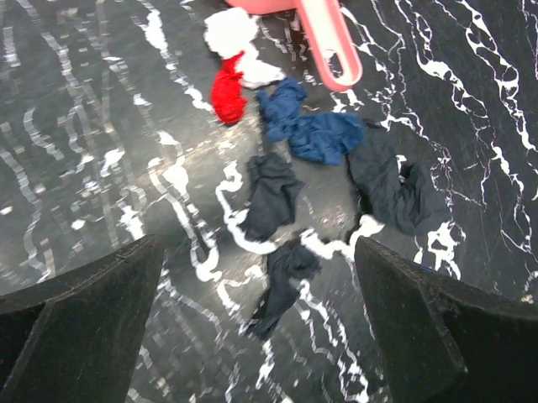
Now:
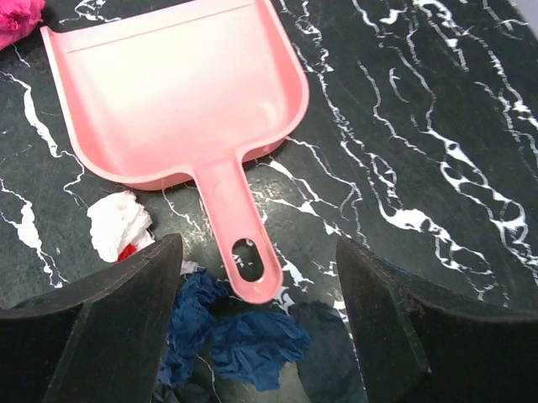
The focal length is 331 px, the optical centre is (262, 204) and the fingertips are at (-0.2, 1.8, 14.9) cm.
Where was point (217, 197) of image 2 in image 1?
[315, 14]
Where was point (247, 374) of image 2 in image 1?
[320, 150]
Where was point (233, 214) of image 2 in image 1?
[325, 27]
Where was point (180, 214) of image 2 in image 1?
[271, 38]
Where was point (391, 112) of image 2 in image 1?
out of view
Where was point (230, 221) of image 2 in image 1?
[323, 31]
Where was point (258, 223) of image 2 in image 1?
[343, 37]
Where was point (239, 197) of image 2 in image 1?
[330, 16]
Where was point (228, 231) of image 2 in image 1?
[320, 38]
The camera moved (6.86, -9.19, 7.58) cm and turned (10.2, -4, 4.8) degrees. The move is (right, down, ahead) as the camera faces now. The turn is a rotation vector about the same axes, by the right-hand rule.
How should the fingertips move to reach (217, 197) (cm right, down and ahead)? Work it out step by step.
Match in image 1: (315, 14)
Lens distortion: small
Corrected for the turn = (315, 14) rotated by (-10.2, 4, -4.8) degrees = (321, 80)
Parallax in y = 80 − 197 = -117 px
Pixels from centre = 80 − 204 = -124 px
Depth = (focal length × move down − pixels from centre × move ahead) ÷ parallax = (331 × (-9.19) − (-124) × 7.58) ÷ (-117) = (-3041.89 − (-939.92)) ÷ (-117) = -2101.97 ÷ (-117) = 18.0 cm
Right of the camera = (x − centre x) × depth ÷ focal length = (217 − 262) × 18.0 ÷ 331 = -2.4 cm
Down from the camera = (y − centre y) × depth ÷ focal length = (197 − 204) × 18.0 ÷ 331 = -0.4 cm
From the fingertips = (right, down, depth) − fingertips = (-2.4, -0.4, 18.0) − (-0.2, 1.8, 14.9) = (-2.2, -2.2, 3.1) cm
Is that point where the fingertips would close? no
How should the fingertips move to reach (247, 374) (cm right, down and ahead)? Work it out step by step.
Match in image 1: (320, 150)
Lens distortion: small
Corrected for the turn = (320, 150) rotated by (-10.2, 4, -4.8) degrees = (341, 203)
Parallax in y = 203 − 374 = -171 px
Pixels from centre = 203 − 204 = -1 px
Depth = (focal length × move down − pixels from centre × move ahead) ÷ parallax = (331 × (-9.19) − (-1) × 7.58) ÷ (-171) = (-3041.89 − (-7.58)) ÷ (-171) = -3034.31 ÷ (-171) = 17.7 cm
Right of the camera = (x − centre x) × depth ÷ focal length = (247 − 262) × 17.7 ÷ 331 = -0.8 cm
Down from the camera = (y − centre y) × depth ÷ focal length = (374 − 204) × 17.7 ÷ 331 = 9.1 cm
From the fingertips = (right, down, depth) − fingertips = (-0.8, 9.1, 17.7) − (-0.2, 1.8, 14.9) = (-0.6, 7.3, 2.8) cm
Is that point where the fingertips would close? no
